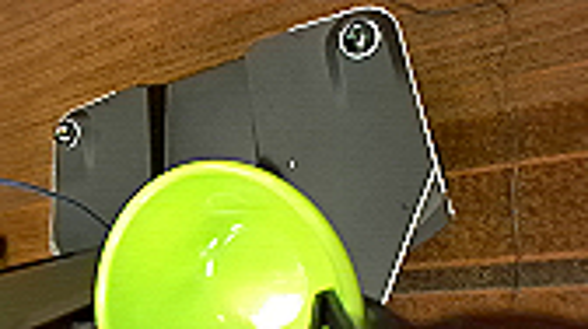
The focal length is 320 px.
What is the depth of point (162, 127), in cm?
57.1
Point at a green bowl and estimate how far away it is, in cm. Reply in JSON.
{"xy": [222, 253], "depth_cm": 16.1}
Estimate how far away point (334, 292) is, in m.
0.124
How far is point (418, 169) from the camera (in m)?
0.385
